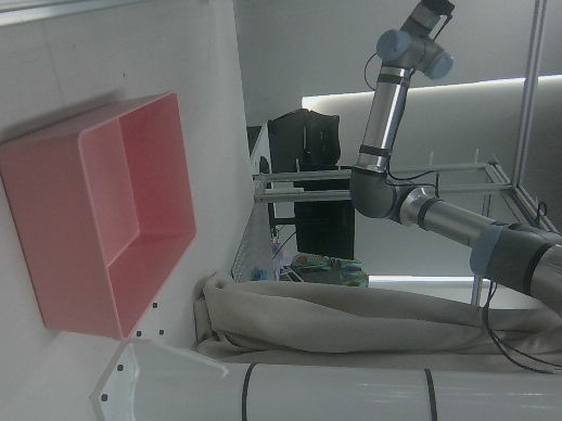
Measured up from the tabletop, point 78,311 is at 5.3 centimeters.
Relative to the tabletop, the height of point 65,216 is 6.7 centimeters.
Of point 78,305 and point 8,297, point 78,305 is higher.
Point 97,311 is 7.8 centimeters above the tabletop.
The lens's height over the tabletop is 34.7 centimeters.
